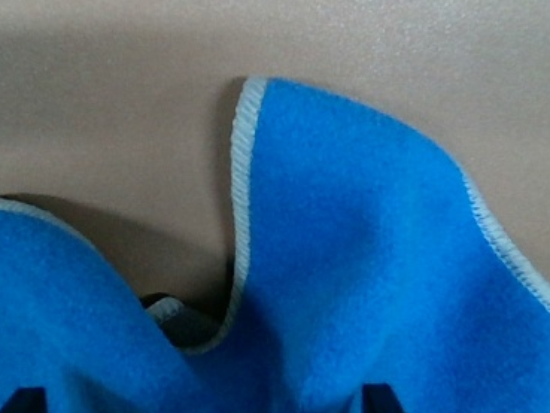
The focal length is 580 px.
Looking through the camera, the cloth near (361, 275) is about 14.2 cm away.
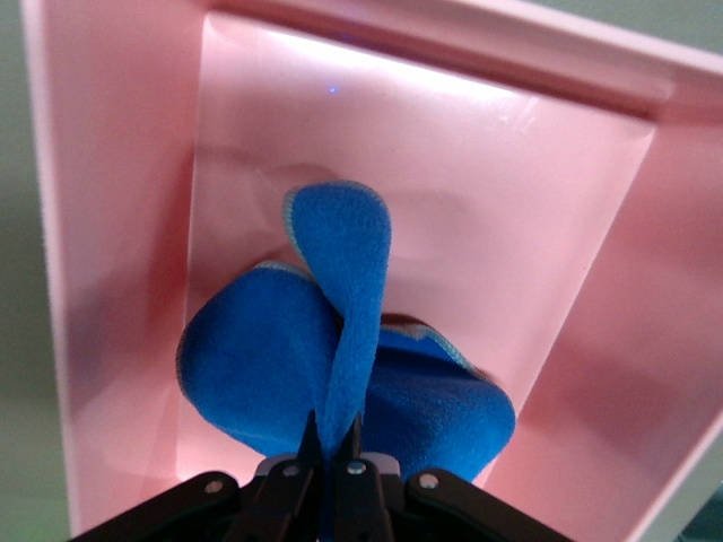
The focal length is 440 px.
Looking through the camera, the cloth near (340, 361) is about 14.2 cm away.
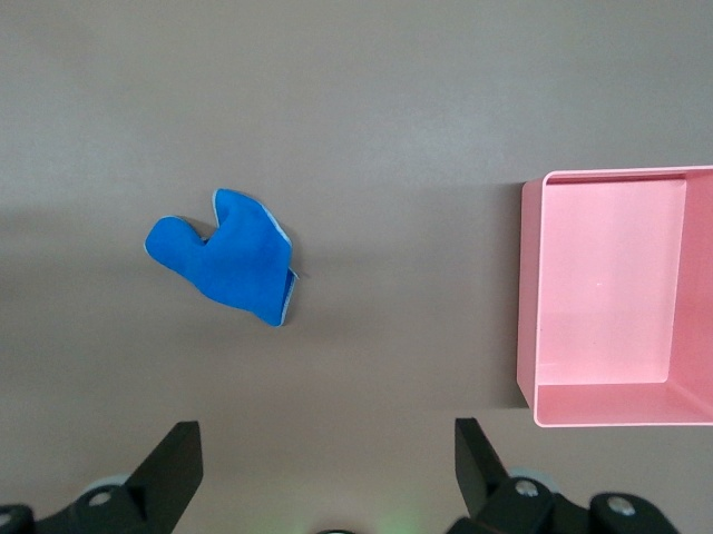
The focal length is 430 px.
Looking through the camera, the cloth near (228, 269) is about 60.1 cm away.
